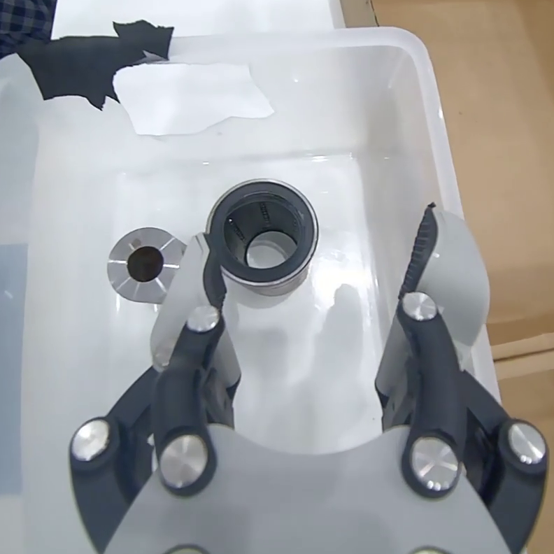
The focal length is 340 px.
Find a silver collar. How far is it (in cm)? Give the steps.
Pixel: (143, 271)
Endpoints: (127, 298), (157, 228)
Size in pixels = √((157 - 127)² + (298 - 228)²) = 76 px
Actual size ≈ 3.8 cm
Distance = focal length · actual size / size in pixels = 340 · 3.8 / 76 = 17.0 cm
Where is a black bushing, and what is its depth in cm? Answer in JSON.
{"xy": [262, 240], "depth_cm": 21.5}
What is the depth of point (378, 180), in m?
0.221
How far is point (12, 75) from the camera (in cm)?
13.9
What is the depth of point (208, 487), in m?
0.054
